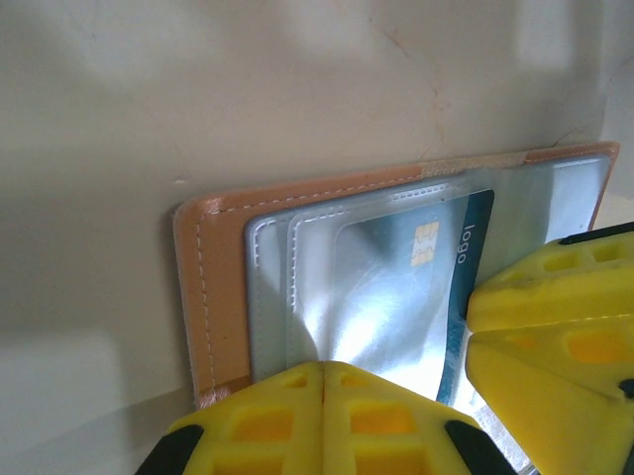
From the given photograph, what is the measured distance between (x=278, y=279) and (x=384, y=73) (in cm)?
4.8

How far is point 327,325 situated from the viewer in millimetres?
91

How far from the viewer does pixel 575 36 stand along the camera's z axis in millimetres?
112

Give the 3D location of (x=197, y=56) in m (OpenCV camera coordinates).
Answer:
(-0.019, -0.029, 0.062)

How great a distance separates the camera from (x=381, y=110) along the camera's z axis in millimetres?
85

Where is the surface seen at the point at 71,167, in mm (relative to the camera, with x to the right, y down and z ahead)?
(-37, -10, 58)

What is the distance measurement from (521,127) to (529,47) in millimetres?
22

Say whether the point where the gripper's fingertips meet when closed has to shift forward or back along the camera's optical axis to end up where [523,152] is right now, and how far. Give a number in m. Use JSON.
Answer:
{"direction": "forward", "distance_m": 0.023}

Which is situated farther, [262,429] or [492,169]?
[492,169]

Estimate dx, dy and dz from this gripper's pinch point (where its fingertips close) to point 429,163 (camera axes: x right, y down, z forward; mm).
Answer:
(27, -53, 4)

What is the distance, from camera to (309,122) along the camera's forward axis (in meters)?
0.077

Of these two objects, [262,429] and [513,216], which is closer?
[262,429]

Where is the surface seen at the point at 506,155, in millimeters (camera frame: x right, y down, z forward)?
(55, -24, 113)

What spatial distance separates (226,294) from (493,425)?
152 mm

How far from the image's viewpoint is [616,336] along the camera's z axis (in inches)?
3.26

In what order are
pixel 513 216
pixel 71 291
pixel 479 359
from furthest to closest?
pixel 513 216 → pixel 479 359 → pixel 71 291

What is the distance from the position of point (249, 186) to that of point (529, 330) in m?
0.076

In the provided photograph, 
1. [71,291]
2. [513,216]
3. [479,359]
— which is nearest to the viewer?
[71,291]

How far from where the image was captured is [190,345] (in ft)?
0.248

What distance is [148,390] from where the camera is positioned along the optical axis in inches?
3.13

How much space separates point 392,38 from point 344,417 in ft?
0.241

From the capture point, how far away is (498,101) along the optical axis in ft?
0.343

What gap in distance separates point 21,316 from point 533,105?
0.133 metres

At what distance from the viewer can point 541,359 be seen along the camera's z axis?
0.085 m

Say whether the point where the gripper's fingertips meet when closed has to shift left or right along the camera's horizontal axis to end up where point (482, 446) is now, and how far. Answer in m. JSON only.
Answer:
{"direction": "right", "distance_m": 0.023}

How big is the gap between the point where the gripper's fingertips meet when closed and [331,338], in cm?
1.0

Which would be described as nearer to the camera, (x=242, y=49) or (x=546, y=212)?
(x=242, y=49)
